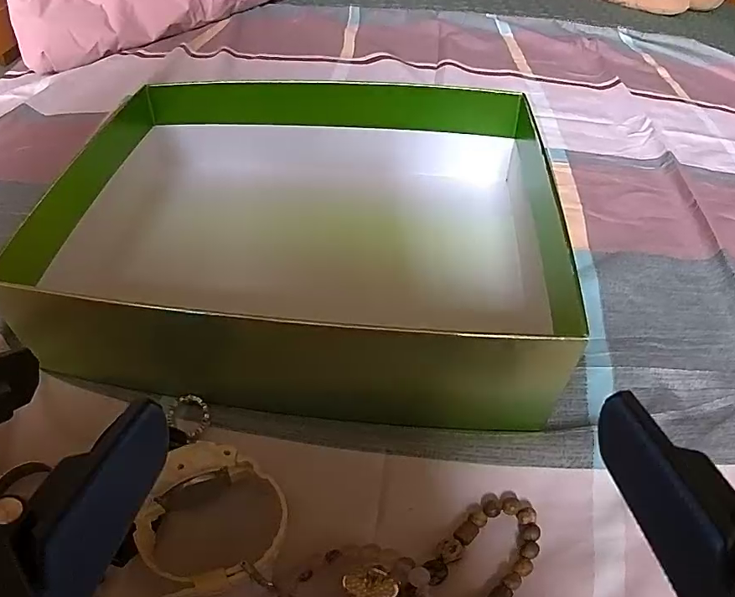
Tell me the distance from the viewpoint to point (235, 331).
19.4 cm
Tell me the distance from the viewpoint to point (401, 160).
35.9 cm
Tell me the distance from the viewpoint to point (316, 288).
29.5 cm
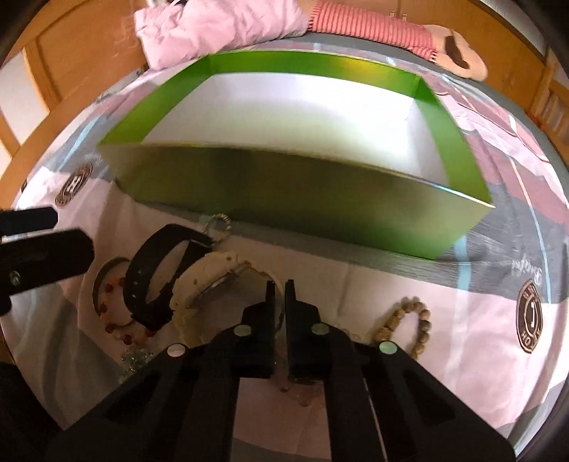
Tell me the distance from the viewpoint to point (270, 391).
10.4 cm
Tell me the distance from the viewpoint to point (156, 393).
4.4 cm
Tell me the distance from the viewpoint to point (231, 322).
12.6 cm
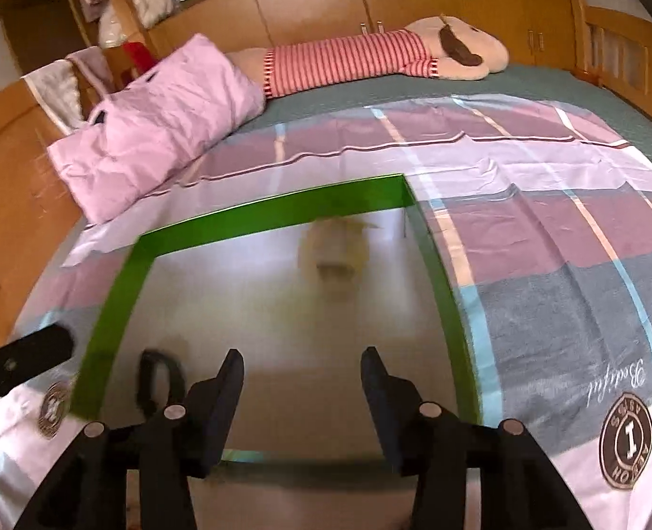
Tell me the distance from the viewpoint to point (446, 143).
39.8 cm
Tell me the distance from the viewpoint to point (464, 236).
26.6 cm
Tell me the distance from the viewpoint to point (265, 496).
14.8 cm
